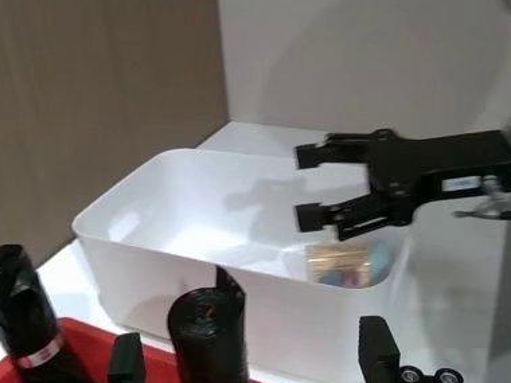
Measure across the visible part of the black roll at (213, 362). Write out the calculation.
True size ≈ 4.0 cm
Opposite edges: (177, 365), (247, 360)
Size in pixels = √((247 − 177)² + (365 − 360)²) = 70 px
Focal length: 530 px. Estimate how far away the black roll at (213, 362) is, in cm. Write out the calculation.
Depth = focal length × true size ÷ size in pixels = 530 × 4.0 ÷ 70 = 30.3 cm
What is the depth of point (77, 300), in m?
0.581
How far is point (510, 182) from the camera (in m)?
0.344
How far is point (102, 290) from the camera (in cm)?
51.2
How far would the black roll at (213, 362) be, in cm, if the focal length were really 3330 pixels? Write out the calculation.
Depth = focal length × true size ÷ size in pixels = 3330 × 4.0 ÷ 70 = 190.3 cm
